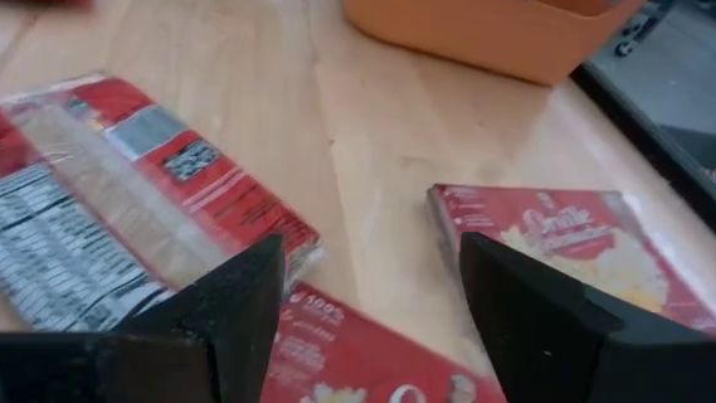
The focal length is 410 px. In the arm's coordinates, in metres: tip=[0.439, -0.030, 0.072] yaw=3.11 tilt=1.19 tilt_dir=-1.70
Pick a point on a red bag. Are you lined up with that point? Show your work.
Red bag: pixel (342, 353)
Going straight down, the gripper lands at: (318, 346)
Offset right in the image ≈ 0.010 m
Offset up in the image ≈ -0.002 m
Image right, in the arm's axes = (cos(yaw), sin(yaw)) = (cos(3.11), sin(3.11)) = (-1.000, 0.032)
Image up, in the arm's axes = (-sin(yaw), cos(yaw)) = (-0.032, -1.000)
Move = offset right × image right + offset up × image up = 0.010 × (-1.000, 0.032) + (-0.002) × (-0.032, -1.000) = (-0.010, 0.002) m
New position = tip + move = (0.439, -0.030) + (-0.010, 0.002) = (0.429, -0.028) m
Distance to move = √((-0.010)² + 0.002²) = 0.010 m
Lined up (within 0.02 m)? 0.010 < 0.02, so yes
